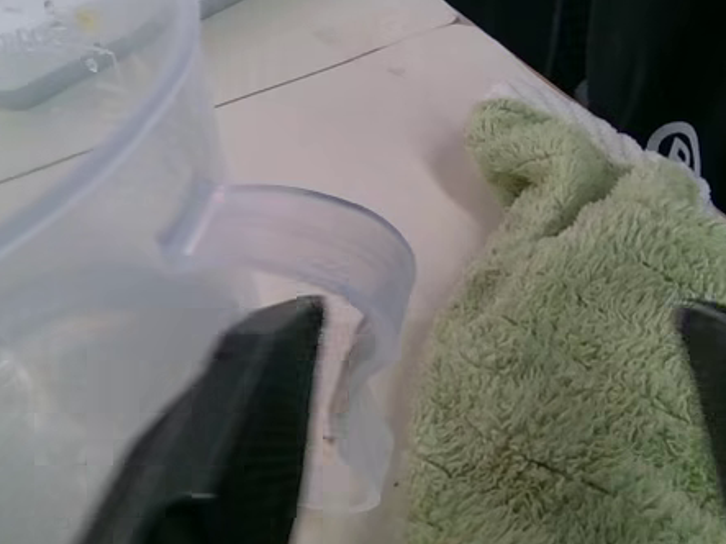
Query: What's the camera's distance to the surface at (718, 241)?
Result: 13.7 centimetres
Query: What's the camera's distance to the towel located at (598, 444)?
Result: 11.5 centimetres
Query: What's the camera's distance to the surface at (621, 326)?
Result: 13.3 centimetres
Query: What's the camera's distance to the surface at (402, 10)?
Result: 30.3 centimetres
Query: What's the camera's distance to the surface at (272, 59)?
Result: 27.8 centimetres
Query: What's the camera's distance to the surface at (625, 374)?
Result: 12.6 centimetres
